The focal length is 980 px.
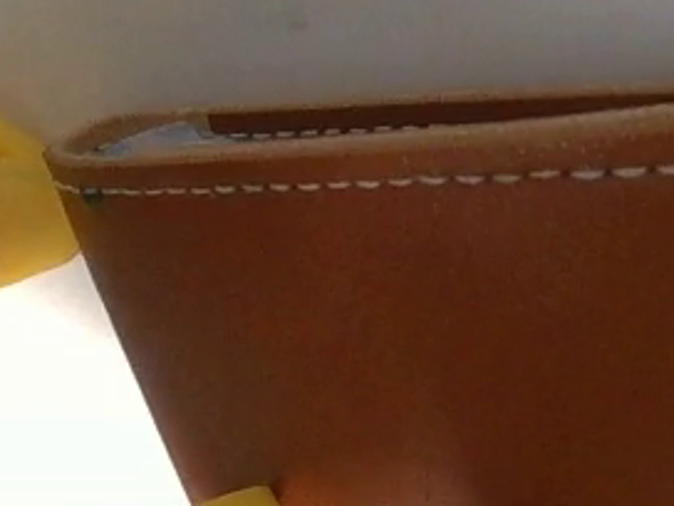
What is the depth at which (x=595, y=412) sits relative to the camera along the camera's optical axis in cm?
7.8

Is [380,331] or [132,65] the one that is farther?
[132,65]

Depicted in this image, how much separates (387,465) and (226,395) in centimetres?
2.0

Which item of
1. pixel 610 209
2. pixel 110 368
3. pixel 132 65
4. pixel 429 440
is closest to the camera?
pixel 610 209

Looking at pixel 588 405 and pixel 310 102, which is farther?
pixel 310 102

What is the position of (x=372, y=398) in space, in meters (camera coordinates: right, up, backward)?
(0.003, -0.014, -0.091)

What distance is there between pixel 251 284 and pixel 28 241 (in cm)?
4.6

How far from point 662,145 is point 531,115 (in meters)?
0.023

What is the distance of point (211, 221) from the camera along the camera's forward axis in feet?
0.301

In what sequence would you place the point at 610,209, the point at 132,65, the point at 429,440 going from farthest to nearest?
the point at 132,65
the point at 429,440
the point at 610,209

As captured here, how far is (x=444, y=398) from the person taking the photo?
0.283 ft

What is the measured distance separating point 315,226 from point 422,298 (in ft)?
0.037

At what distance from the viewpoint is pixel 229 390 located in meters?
0.103

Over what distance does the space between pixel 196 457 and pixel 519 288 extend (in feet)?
0.171

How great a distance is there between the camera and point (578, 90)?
0.083 meters

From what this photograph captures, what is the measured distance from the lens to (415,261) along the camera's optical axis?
0.081 meters

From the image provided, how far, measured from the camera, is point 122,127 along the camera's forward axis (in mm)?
112

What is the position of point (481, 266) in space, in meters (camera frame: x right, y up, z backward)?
(0.012, -0.001, -0.077)

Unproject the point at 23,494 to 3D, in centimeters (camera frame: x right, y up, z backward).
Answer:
(-5.6, -4.4, -17.7)

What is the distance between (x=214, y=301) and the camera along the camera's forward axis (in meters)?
0.097

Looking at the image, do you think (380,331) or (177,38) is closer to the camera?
(380,331)

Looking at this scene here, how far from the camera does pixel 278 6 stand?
0.099m

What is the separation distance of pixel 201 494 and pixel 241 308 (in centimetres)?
3.2
